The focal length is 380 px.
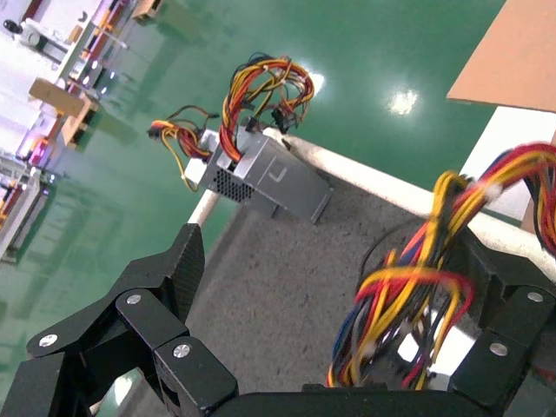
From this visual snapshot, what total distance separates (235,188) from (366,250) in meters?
0.235

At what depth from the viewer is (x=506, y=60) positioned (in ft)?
1.336

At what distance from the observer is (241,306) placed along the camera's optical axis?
663 mm

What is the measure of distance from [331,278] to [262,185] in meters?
0.168

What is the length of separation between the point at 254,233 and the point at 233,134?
0.754ft

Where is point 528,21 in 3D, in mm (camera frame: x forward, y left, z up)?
(406, -280, 209)

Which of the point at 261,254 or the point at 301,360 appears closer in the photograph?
the point at 301,360

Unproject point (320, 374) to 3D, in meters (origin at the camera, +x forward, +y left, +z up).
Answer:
(0.504, -0.057, -0.225)

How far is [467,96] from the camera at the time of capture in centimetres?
42.7

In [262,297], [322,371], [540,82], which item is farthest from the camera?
[262,297]

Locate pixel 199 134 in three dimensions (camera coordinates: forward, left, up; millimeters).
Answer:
(634, 129, 123)

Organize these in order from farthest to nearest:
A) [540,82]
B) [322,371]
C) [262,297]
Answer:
1. [262,297]
2. [322,371]
3. [540,82]

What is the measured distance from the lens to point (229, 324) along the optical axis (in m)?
0.669

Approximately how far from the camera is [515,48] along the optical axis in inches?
15.92

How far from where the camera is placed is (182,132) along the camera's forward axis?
608 millimetres

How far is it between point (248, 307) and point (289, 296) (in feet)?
0.301

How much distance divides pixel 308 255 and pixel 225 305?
203 mm

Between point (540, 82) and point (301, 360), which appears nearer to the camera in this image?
point (540, 82)

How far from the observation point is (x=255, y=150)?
1.703 ft

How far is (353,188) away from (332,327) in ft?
0.683

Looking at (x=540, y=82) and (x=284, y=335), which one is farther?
(x=284, y=335)

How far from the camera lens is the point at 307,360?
528 mm

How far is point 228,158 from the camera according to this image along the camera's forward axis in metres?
0.555
